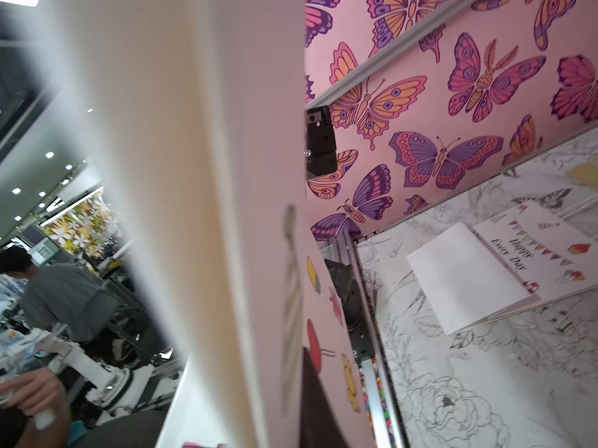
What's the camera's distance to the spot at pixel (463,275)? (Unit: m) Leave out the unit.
0.515

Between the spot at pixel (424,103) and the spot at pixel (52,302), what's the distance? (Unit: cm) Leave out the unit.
271.9

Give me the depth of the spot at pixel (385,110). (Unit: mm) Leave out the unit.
672

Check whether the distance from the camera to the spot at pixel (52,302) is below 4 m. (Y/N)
Y

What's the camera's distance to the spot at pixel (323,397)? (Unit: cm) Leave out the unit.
7.1

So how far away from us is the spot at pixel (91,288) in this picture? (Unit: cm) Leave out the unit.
208.8

